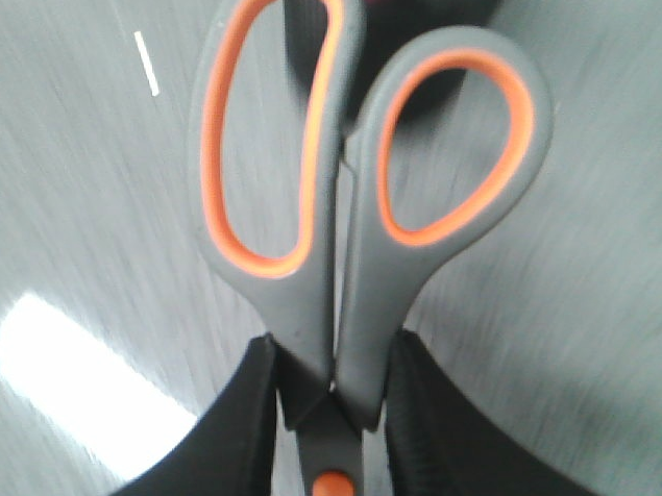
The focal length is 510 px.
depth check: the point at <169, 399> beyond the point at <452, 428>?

yes

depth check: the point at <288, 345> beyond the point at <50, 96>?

no

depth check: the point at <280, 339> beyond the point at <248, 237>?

no

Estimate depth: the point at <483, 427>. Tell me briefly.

From where the picture was taken, the point at <483, 427> is about 7.7 centimeters away.

